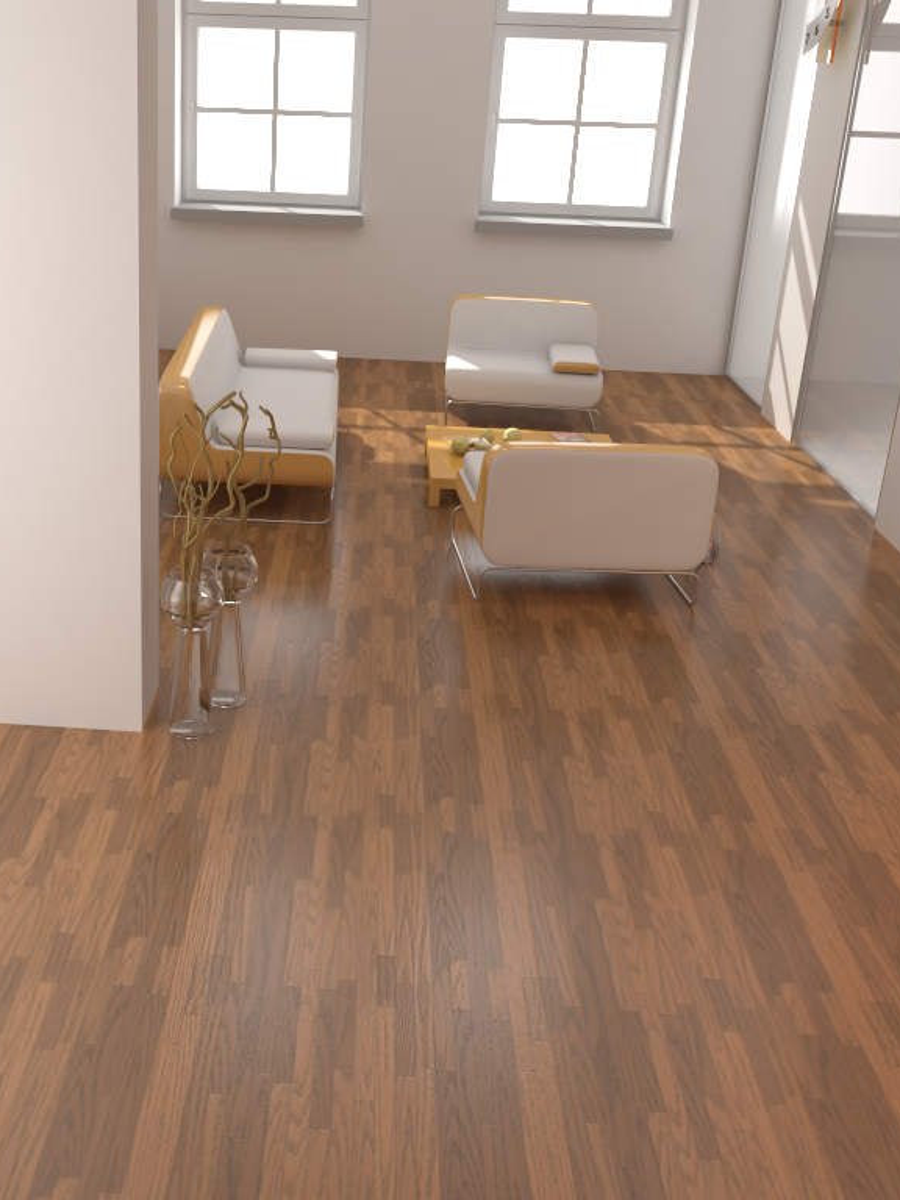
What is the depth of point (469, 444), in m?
7.154
